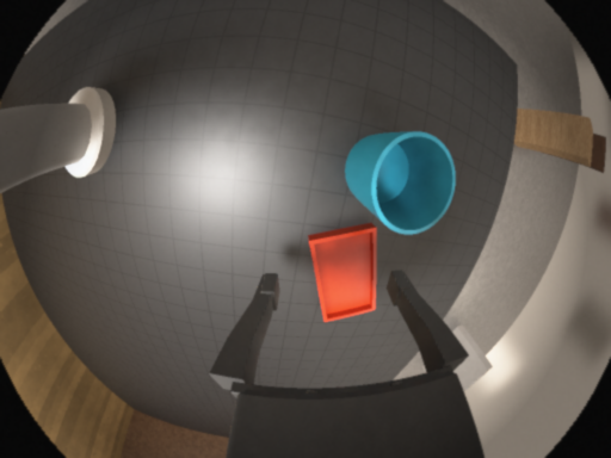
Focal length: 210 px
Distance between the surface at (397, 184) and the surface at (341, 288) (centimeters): 11.3
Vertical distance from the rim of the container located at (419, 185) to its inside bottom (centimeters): 5.4
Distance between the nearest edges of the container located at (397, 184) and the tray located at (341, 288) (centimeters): 1.5
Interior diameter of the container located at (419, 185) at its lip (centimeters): 5.7
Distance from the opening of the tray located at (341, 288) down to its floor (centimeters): 0.8
